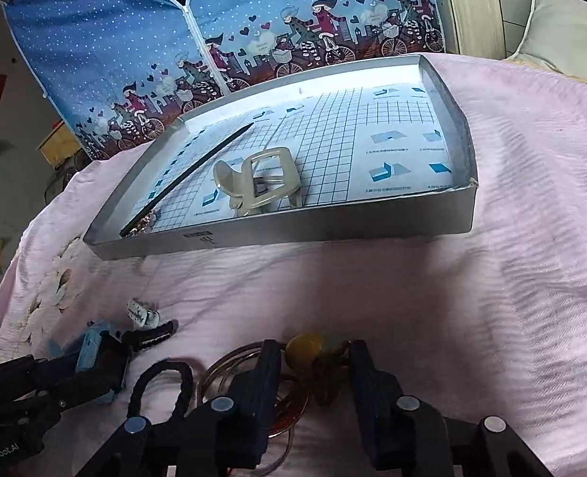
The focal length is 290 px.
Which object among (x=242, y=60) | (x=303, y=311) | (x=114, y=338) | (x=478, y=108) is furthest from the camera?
(x=242, y=60)

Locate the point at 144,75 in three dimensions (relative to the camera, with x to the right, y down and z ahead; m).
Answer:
(-0.542, -0.602, 0.839)

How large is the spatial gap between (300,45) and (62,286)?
2.910 ft

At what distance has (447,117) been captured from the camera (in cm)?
18.7

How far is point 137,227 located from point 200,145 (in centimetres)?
14.1

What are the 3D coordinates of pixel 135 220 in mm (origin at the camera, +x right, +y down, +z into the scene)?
(-152, -21, 253)

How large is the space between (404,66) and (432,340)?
11.82 inches

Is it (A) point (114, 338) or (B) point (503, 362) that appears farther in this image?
(A) point (114, 338)

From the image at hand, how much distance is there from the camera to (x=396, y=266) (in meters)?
0.141

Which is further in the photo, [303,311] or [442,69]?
[442,69]

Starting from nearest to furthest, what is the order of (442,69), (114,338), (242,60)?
(114,338)
(442,69)
(242,60)

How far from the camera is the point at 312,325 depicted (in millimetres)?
134

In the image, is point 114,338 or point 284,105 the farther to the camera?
point 284,105

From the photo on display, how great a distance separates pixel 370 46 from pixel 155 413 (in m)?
1.019

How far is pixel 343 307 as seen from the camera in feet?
0.443

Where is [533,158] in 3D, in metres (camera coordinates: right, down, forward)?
(0.153, -0.059, 0.137)

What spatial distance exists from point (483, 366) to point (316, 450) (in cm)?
7.4

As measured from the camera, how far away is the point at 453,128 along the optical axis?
17.4 cm

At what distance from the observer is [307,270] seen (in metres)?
0.157

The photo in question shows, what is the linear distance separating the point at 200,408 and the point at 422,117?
0.261 metres

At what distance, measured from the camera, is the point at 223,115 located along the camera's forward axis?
0.382 meters

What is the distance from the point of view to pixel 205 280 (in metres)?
0.183

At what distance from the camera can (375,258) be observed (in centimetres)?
14.8
